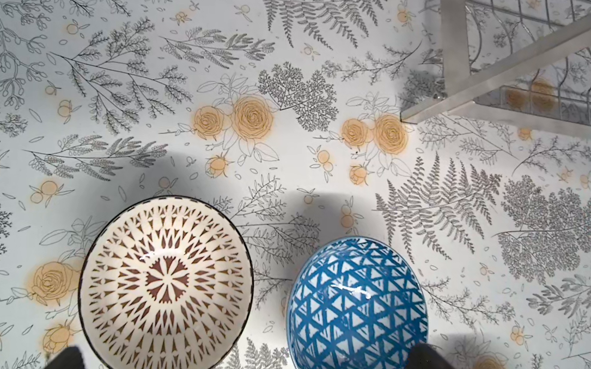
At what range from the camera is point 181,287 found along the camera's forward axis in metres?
0.286

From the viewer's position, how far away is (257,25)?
35.1cm

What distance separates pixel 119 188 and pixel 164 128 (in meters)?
0.062

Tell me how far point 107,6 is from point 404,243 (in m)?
0.348

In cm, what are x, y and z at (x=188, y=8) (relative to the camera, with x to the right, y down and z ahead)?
(-10.2, -15.7, 32.6)

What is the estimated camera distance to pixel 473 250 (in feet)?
1.353

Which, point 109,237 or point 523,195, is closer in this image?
point 109,237

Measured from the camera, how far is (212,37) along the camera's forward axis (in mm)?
332

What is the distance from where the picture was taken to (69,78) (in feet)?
0.920

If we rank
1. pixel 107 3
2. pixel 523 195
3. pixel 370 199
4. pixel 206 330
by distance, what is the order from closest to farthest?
1. pixel 206 330
2. pixel 107 3
3. pixel 370 199
4. pixel 523 195

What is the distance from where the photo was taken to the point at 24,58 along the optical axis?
0.268 m

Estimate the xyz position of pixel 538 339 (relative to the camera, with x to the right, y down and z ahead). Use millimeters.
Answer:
(241, 146, 428)

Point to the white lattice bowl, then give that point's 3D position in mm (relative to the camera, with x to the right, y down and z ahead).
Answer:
[167,291], at (-101, 78, 282)

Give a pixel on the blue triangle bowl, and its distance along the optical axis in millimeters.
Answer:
(356, 324), 340 millimeters

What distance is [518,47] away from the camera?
1.564 ft

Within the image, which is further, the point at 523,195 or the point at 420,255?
the point at 523,195

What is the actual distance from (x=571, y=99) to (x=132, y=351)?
0.546m

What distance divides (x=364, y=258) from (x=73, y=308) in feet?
0.775

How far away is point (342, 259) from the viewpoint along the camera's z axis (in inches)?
13.08
